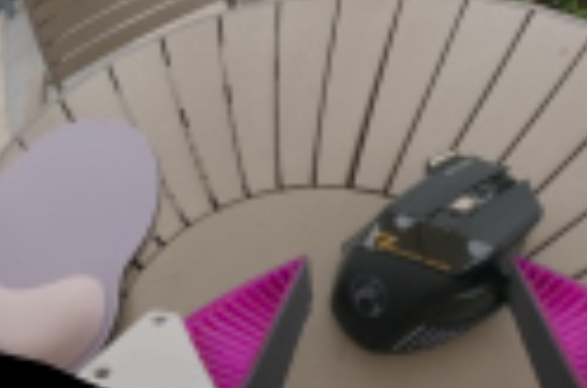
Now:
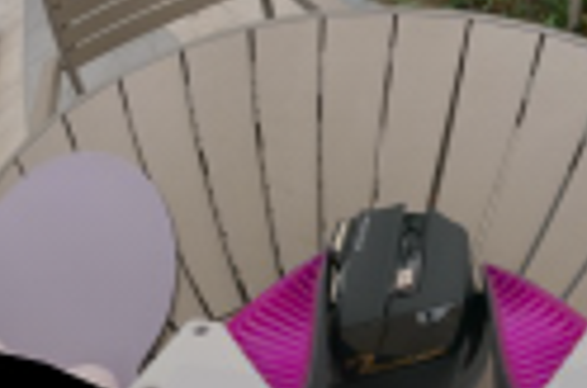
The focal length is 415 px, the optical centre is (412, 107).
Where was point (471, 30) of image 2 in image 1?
[405, 0]
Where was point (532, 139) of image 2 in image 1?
[454, 75]
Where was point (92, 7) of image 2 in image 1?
[74, 24]
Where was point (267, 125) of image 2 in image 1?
[234, 84]
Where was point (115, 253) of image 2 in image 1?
[109, 191]
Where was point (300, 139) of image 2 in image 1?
[261, 91]
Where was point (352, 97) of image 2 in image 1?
[304, 57]
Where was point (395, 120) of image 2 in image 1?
[338, 70]
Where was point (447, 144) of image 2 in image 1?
[381, 84]
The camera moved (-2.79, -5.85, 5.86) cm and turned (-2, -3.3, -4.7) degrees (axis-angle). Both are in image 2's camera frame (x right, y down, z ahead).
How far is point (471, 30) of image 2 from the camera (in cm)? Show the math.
In image 1: (405, 0)
Lens distortion: small
With the camera's turn undone = (405, 0) rotated by (2, 3.3, 4.7) degrees = (438, -15)
Disparity in y = -15 − 30 = -45 px
Pixels from centre = -15 − 107 = -122 px
Depth = (focal length × move down − pixels from centre × move ahead) / disparity = (415 × (-5.85) − (-122) × 5.86) / (-45) = (-2427.75 − (-714.92)) / (-45) = -1712.83 / (-45) = 38.1 cm
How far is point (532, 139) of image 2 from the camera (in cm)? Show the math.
In image 1: (454, 75)
Lens distortion: small
With the camera's turn undone = (454, 75) rotated by (2, 3.3, 4.7) degrees = (482, 65)
Disparity in y = 65 − 139 = -74 px
Pixels from centre = 65 − 107 = -42 px
Depth = (focal length × move down − pixels from centre × move ahead) / disparity = (415 × (-5.85) − (-42) × 5.86) / (-74) = (-2427.75 − (-246.12)) / (-74) = -2181.63 / (-74) = 29.5 cm
